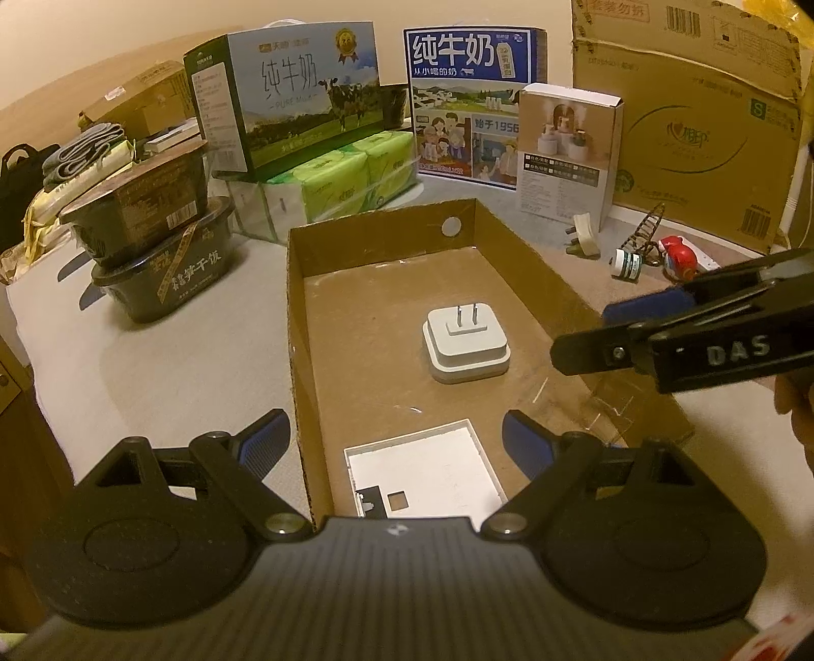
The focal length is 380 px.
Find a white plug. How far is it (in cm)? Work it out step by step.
Position in the image: (464, 338)
Opposite edges: (427, 349), (504, 334)
Size in pixels = sqrt((504 - 427)^2 + (349 - 334)^2) = 78 px
Actual size: about 6.1 cm
Distance from the camera = focal length * actual size / size in pixels = 380 * 6.1 / 78 = 29.7 cm
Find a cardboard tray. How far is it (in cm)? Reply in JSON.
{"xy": [366, 276], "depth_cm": 41.1}
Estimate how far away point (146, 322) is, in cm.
39.0
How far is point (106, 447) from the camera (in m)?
0.253
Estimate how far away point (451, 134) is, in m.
0.588
